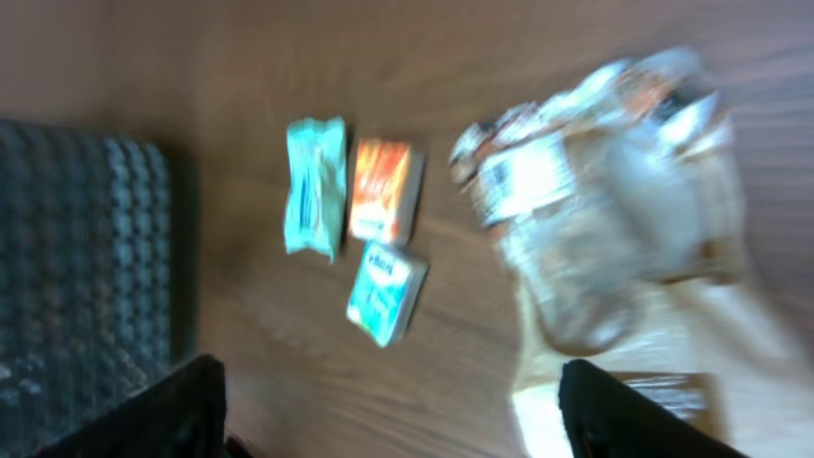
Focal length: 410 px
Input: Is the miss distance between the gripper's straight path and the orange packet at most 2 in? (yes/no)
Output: Yes
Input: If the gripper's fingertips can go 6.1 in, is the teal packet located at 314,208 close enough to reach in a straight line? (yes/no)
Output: No
